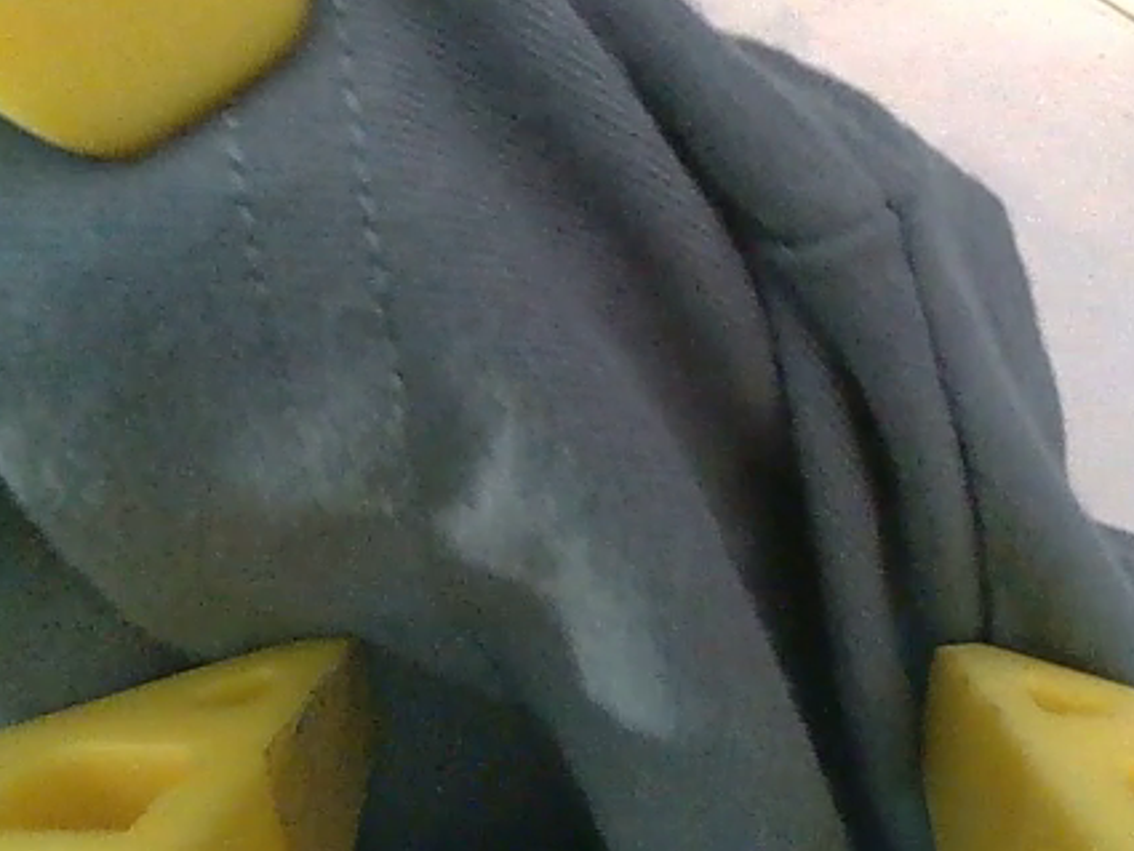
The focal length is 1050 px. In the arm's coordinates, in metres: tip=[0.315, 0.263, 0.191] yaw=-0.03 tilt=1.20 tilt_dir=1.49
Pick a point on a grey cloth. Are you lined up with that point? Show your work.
Grey cloth: at (558, 350)
Going straight down, the gripper lands at: (647, 692)
Gap right in the image ≈ -0.011 m
Gap up in the image ≈ 0.011 m
Image right, in the arm's axes = (cos(yaw), sin(yaw)) = (cos(-0.03), sin(-0.03)) = (1.000, -0.030)
Image up, in the arm's axes = (-sin(yaw), cos(yaw)) = (0.030, 1.000)
Move = gap right × image right + gap up × image up = -0.011 × (1.000, -0.030) + 0.011 × (0.030, 1.000) = (-0.011, 0.011) m
Goal = tip + move = (0.315, 0.263) + (-0.011, 0.011) = (0.304, 0.274) m
Length of the move = √((-0.011)² + 0.011²) = 0.016 m
Lined up (within 0.02 m)? 0.016 < 0.02, so yes
